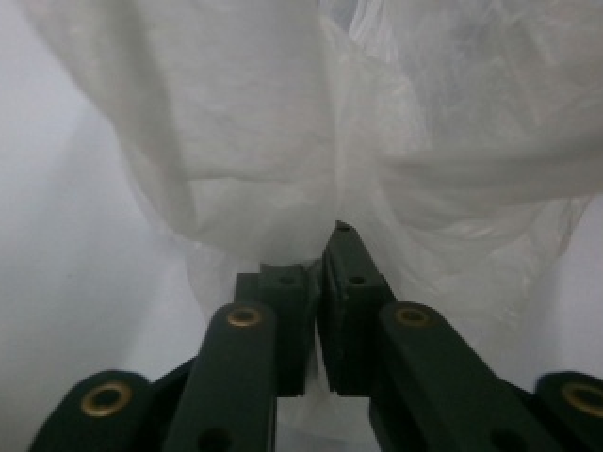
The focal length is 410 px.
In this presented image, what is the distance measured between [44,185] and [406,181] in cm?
12.2

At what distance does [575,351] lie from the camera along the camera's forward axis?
0.356 ft

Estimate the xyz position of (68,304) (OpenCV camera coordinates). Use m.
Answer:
(-0.069, 0.023, 0.114)

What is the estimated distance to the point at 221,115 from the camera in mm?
149

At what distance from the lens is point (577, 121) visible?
15.5cm

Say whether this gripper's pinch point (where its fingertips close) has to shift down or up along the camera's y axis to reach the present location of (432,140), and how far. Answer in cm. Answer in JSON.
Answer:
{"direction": "up", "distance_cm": 3.7}

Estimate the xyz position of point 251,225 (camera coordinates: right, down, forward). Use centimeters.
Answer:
(-1.5, 0.0, 11.8)

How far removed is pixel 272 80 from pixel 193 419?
13.0 centimetres

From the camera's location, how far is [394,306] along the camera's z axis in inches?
2.98

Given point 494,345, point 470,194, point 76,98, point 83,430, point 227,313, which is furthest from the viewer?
point 76,98

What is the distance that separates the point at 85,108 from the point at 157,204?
0.207 ft

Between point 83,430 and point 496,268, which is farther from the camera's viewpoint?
point 496,268

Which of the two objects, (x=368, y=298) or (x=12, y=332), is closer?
(x=368, y=298)

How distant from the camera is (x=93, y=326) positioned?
11.2 cm

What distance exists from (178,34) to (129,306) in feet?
0.366

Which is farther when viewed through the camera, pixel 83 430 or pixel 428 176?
pixel 428 176

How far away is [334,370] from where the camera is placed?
0.081m

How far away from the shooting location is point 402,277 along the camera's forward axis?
11.3 cm

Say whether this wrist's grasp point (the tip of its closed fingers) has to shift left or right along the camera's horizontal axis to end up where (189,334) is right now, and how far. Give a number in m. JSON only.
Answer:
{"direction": "left", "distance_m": 0.032}

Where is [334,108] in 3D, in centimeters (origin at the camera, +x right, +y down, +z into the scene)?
(1.2, -4.2, 14.8)

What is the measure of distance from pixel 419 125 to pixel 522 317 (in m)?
0.074

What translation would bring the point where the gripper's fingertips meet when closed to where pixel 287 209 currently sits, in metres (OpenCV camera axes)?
(-0.004, -0.011, 0.006)

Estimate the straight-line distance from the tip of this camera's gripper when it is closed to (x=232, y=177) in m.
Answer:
0.039

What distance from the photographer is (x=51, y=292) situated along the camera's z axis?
0.380 feet

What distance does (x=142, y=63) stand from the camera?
158 mm

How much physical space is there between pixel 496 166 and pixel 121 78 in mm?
141

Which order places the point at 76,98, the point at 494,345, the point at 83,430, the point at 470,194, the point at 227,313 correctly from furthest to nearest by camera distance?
1. the point at 76,98
2. the point at 470,194
3. the point at 494,345
4. the point at 227,313
5. the point at 83,430
